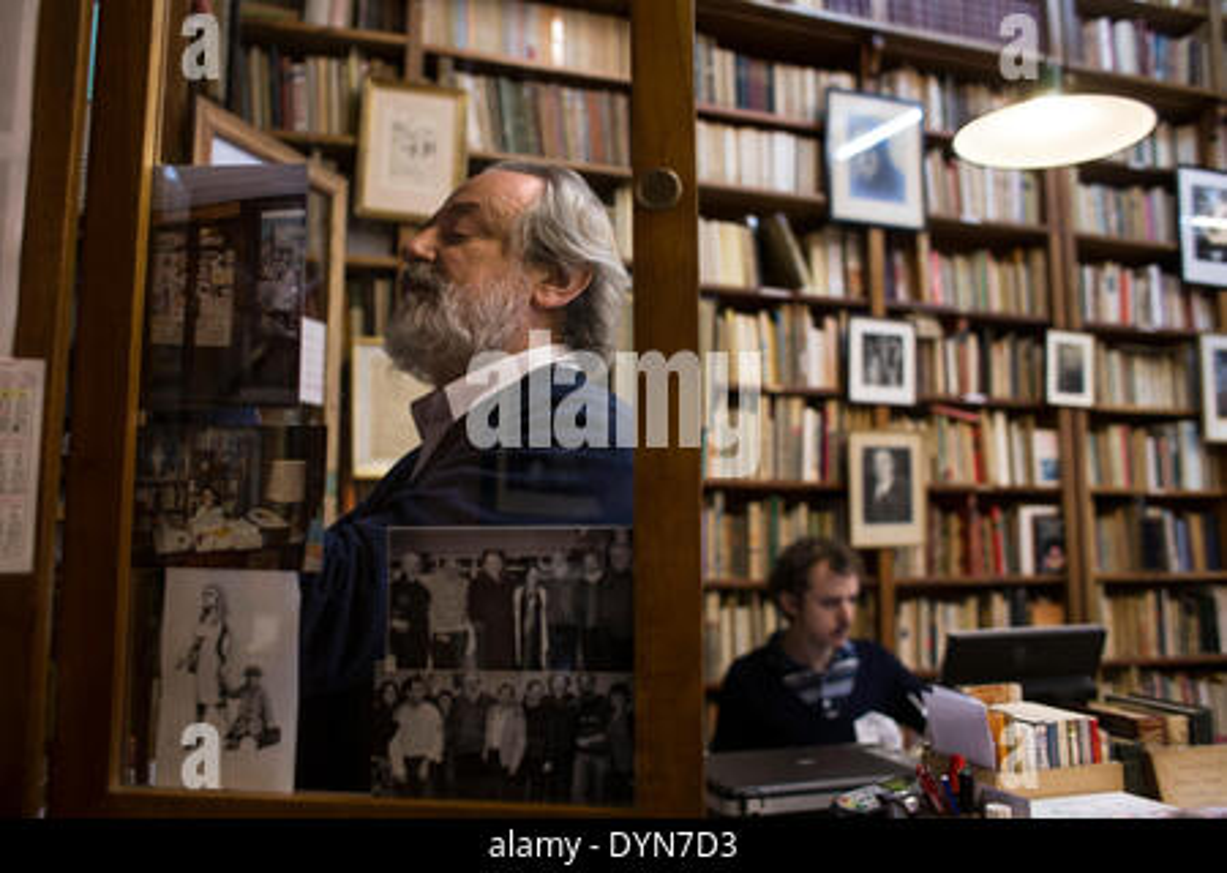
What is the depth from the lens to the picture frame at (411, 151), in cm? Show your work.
Opposite edges: (410, 83), (410, 222)
Physical size across the line of sight ~ 24.7 cm
Apparent size = 222 - 83 = 139 px
Focal length ~ 770 px
Distance = focal length * physical size / apparent size = 770 * 24.7 / 139 = 136.8 cm
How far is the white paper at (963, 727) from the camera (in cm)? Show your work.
Opposite edges: (924, 692), (993, 768)
Physical size across the line of sight ~ 13.9 cm
Apparent size = sqrt((993 - 924)**2 + (768 - 692)**2) = 103 px
Distance = focal length * physical size / apparent size = 770 * 13.9 / 103 = 103.9 cm
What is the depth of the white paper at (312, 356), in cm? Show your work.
Opposite edges: (313, 318), (311, 405)
Physical size across the line of sight ~ 11.7 cm
Apparent size = sqrt((313 - 311)**2 + (405 - 318)**2) = 87 px
Distance = focal length * physical size / apparent size = 770 * 11.7 / 87 = 103.6 cm
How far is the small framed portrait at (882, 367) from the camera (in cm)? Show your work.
Opposite edges: (882, 319), (882, 405)
Physical size across the line of sight ~ 33.1 cm
Apparent size = 405 - 319 = 86 px
Distance = focal length * physical size / apparent size = 770 * 33.1 / 86 = 296.4 cm
